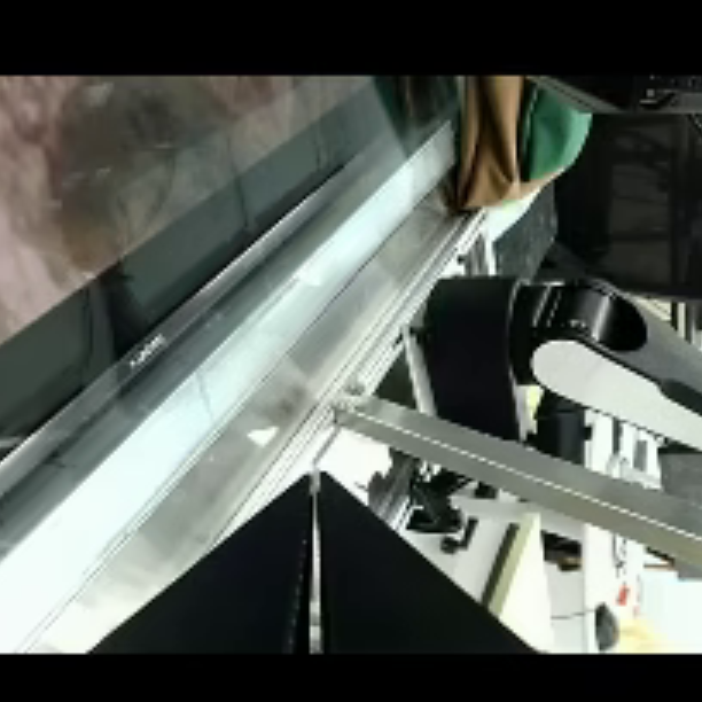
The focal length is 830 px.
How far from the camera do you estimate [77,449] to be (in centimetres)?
37.3

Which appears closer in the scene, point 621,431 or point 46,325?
point 46,325

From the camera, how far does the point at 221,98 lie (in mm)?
483

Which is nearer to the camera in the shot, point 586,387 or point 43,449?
point 43,449

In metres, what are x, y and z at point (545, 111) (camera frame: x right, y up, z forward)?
(0.183, 0.226, 0.797)

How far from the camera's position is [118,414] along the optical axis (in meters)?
0.398

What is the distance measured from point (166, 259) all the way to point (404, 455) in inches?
11.47

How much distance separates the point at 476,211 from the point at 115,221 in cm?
48.2

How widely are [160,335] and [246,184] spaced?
0.411 ft

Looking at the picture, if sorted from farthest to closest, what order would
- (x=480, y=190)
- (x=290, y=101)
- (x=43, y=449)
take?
(x=480, y=190), (x=290, y=101), (x=43, y=449)

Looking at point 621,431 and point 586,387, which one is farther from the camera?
point 621,431

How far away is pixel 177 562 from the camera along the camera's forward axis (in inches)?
16.95

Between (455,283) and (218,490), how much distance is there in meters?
0.314

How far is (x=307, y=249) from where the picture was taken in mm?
568

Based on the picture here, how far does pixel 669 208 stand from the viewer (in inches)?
60.82

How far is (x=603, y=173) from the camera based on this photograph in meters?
1.583

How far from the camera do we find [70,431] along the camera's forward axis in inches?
14.71

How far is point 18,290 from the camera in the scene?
13.93 inches

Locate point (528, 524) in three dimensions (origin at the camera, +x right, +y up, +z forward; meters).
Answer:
(0.200, -0.197, 0.938)

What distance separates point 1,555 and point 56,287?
0.123 metres

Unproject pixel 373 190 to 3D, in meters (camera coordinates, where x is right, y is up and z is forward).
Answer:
(0.017, 0.126, 0.655)

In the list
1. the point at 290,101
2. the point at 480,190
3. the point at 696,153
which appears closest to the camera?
the point at 290,101

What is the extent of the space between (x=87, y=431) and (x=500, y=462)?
22.5cm
